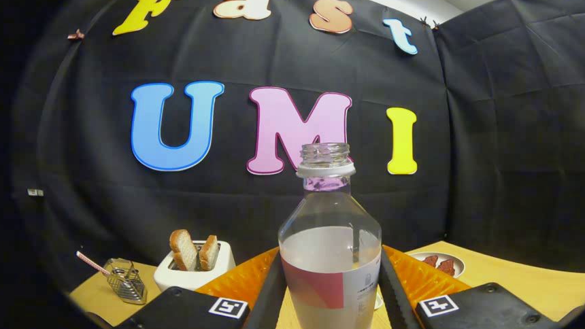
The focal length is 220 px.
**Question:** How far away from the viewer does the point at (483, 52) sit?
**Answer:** Approximately 706 mm

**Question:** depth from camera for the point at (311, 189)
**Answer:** Approximately 118 mm

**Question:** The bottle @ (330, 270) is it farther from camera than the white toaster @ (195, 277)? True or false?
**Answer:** False

